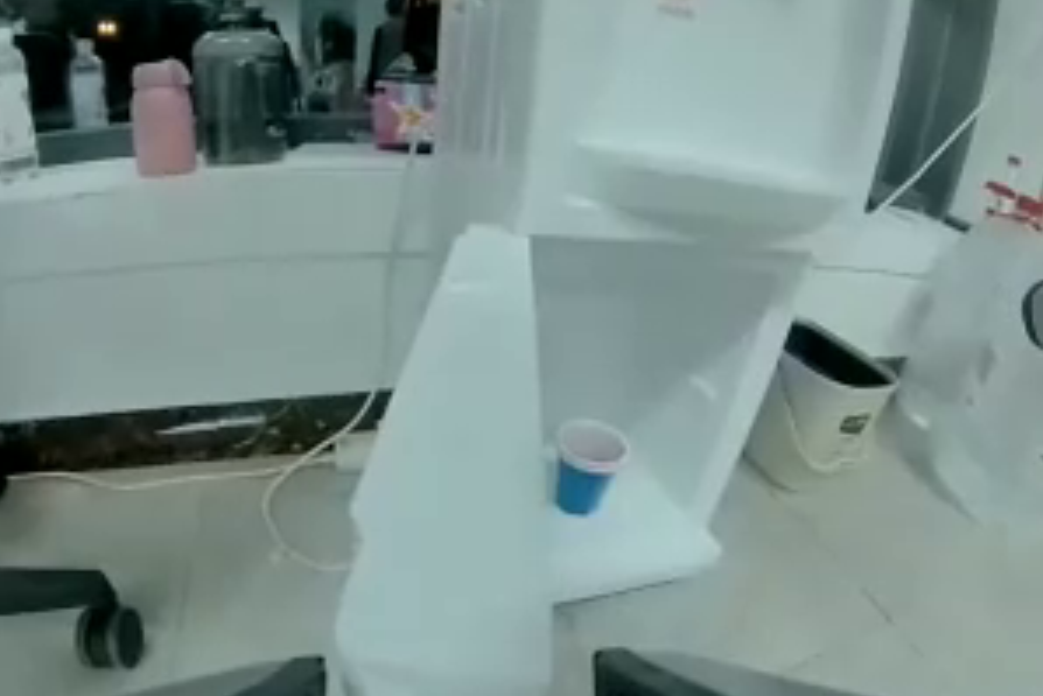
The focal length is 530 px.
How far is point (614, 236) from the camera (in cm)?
31.5
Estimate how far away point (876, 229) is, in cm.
79.4
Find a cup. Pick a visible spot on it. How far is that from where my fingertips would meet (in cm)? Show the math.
Where the fingertips would meet: at (491, 647), depth: about 11.0 cm
Cup: at (593, 452), depth: about 54.2 cm
Forward = object depth - fingertip depth = 54.2 - 11.0 = 43.2 cm
Right of the fingertips: about 13.5 cm
Down from the fingertips: about -0.2 cm
Straight-line distance = sqrt(forward^2 + right^2 + down^2) = sqrt(43.2^2 + 13.5^2 + (-0.2)^2) = 45.3 cm
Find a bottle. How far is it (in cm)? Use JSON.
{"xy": [1, 71], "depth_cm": 51.9}
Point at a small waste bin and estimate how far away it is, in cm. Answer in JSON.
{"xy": [824, 396], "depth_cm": 63.3}
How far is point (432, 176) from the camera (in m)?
0.533
